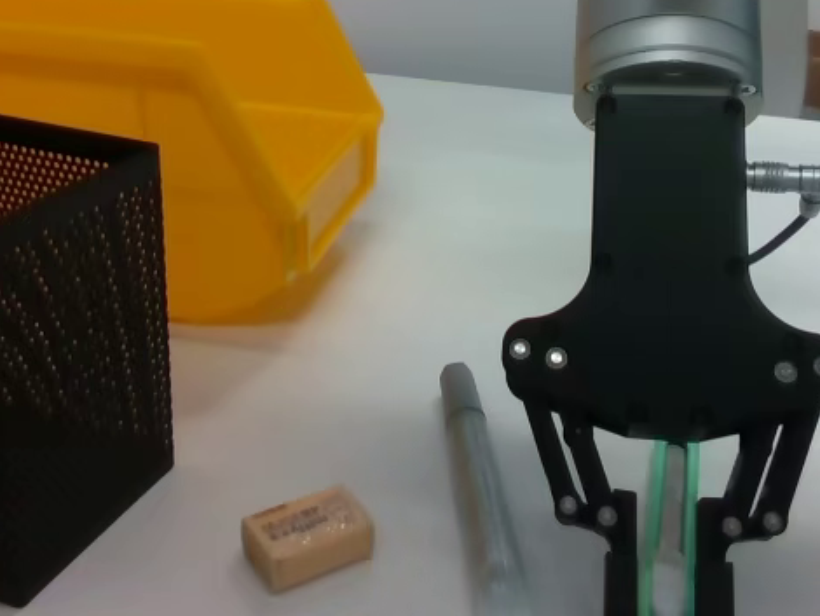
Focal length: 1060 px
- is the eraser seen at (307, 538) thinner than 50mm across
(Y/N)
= Y.
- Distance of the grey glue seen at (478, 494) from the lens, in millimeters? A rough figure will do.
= 324
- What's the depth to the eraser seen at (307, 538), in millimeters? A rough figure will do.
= 300
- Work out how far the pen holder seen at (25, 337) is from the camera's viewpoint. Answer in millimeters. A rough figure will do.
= 268
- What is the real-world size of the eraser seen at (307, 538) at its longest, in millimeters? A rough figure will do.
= 36
